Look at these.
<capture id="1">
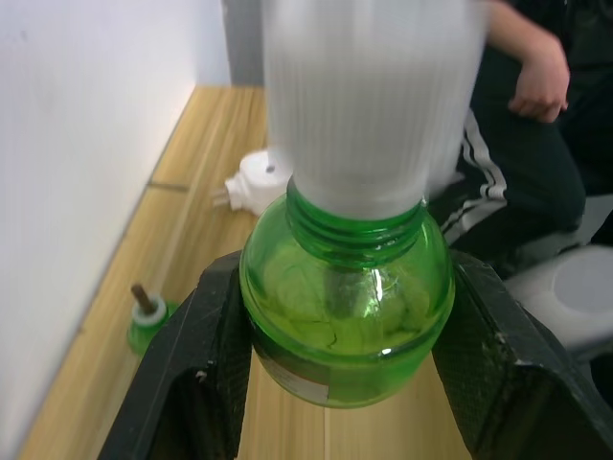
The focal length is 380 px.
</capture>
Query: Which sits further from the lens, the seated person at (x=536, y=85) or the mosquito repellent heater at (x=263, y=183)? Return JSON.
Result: {"estimate": "seated person"}
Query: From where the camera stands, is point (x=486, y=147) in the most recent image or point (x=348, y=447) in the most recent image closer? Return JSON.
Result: {"estimate": "point (x=348, y=447) in the most recent image"}
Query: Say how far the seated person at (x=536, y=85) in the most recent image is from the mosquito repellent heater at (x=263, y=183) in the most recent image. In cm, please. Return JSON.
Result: {"estimate_cm": 55.3}
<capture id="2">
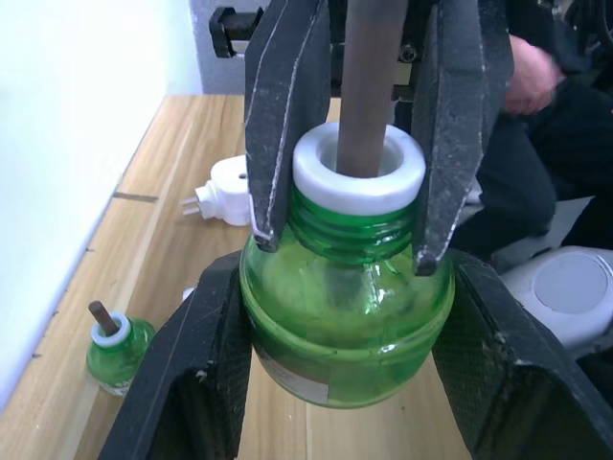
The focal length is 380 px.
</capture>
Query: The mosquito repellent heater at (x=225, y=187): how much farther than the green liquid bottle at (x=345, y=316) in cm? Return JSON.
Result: {"estimate_cm": 26.6}
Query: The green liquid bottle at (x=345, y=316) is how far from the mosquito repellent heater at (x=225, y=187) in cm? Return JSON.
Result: {"estimate_cm": 28.2}
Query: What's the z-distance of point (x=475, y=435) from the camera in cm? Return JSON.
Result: {"estimate_cm": 6.6}
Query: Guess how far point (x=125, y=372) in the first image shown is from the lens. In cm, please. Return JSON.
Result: {"estimate_cm": 26.5}
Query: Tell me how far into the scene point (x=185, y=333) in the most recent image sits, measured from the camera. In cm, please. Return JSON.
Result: {"estimate_cm": 6.3}
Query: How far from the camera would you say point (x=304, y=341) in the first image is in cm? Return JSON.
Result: {"estimate_cm": 6.6}
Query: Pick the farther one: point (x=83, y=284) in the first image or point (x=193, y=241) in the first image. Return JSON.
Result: {"estimate": "point (x=193, y=241) in the first image"}
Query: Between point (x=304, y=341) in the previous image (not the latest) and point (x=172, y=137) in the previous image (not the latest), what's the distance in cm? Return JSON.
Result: {"estimate_cm": 45.2}
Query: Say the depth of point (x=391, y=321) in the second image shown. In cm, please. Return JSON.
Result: {"estimate_cm": 6.4}
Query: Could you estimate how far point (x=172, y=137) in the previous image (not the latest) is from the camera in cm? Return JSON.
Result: {"estimate_cm": 46.6}
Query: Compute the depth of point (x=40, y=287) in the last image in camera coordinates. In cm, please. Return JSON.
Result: {"estimate_cm": 27.5}
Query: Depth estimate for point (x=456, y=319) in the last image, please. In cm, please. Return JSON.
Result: {"estimate_cm": 7.1}
